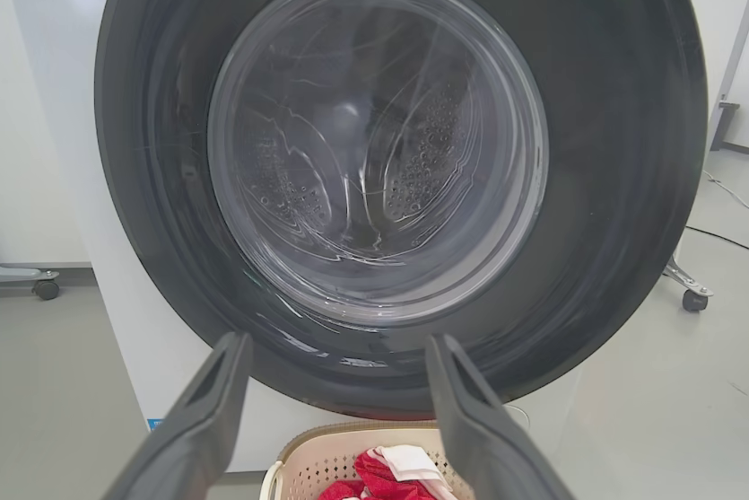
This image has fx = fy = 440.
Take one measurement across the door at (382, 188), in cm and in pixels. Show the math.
True span ≈ 45.9 cm
Edges: (108, 188), (697, 188)
Span in the image = 697 - 108 = 589 px
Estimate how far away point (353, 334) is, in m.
0.458
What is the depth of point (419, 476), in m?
0.513
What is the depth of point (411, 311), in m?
0.460
